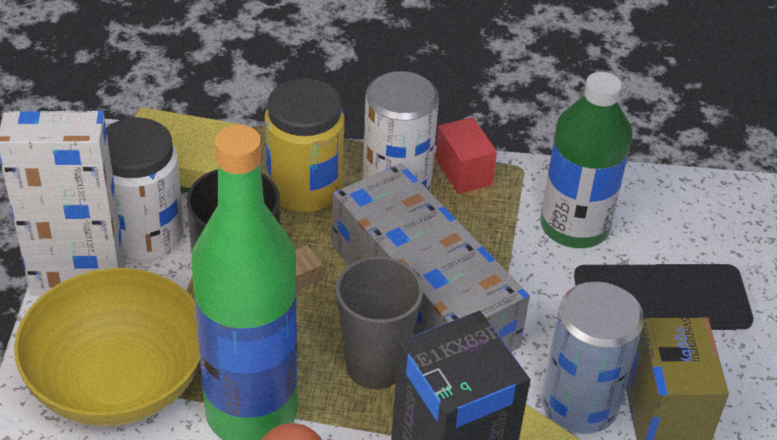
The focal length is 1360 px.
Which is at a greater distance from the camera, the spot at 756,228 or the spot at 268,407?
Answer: spot at 756,228
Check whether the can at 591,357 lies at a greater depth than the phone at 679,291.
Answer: No
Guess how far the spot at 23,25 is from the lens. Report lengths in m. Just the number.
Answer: 2.86
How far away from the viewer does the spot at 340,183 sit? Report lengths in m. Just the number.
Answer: 1.28
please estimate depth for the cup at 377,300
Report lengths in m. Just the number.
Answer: 1.14
